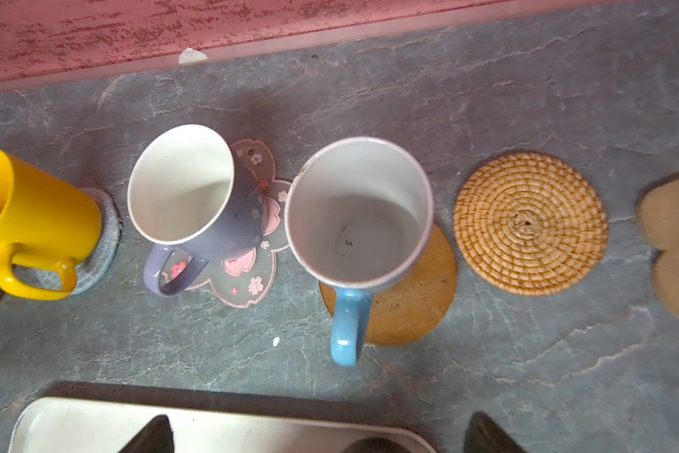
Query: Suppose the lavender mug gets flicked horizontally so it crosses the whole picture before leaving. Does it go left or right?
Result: right
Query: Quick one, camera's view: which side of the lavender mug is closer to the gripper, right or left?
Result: right
